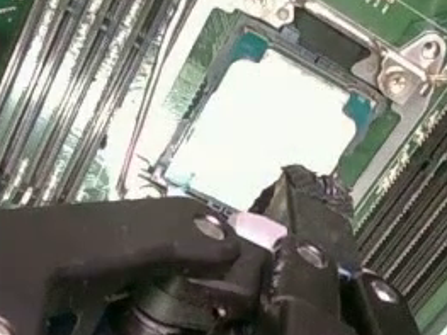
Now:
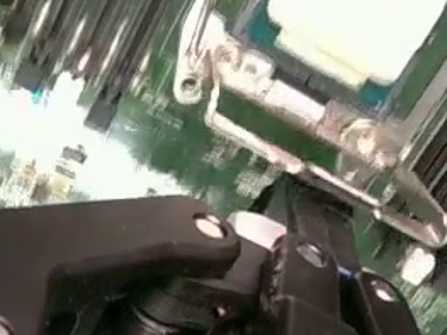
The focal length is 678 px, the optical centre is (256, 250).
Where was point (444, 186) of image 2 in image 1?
hidden
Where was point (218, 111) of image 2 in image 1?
hidden
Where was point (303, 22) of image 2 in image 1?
[214, 170]
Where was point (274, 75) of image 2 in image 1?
hidden
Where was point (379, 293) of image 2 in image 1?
on the gripper
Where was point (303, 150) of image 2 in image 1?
hidden
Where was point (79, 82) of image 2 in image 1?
hidden
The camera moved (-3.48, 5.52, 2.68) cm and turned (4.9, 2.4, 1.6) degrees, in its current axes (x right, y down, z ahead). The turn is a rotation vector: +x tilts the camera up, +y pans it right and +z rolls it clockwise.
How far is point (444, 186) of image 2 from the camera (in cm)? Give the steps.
Match in image 1: hidden, so can't triangulate
Estimated depth ≈ 21.2 cm
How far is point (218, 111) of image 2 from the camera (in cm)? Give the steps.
Match in image 1: hidden, so can't triangulate
Estimated depth ≈ 19.9 cm
